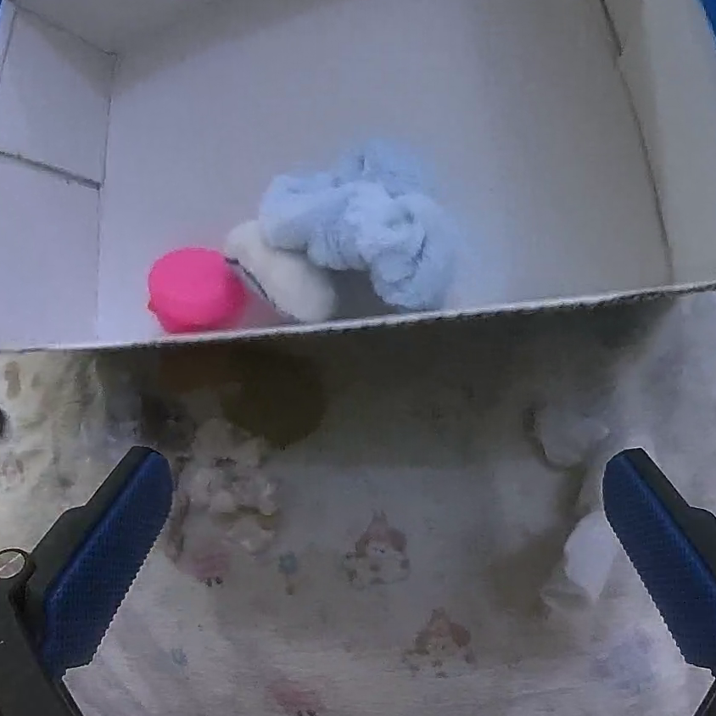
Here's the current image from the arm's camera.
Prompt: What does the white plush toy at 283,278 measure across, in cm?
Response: Somewhere near 2.3cm.

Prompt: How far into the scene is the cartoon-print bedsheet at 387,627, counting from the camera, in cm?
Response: 18.7cm.

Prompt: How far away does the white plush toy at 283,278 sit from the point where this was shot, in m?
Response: About 0.205m from the camera.

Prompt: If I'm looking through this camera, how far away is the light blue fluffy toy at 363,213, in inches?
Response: Looks like 7.3in.

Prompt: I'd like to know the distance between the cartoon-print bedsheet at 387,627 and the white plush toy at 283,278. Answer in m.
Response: About 0.151m apart.

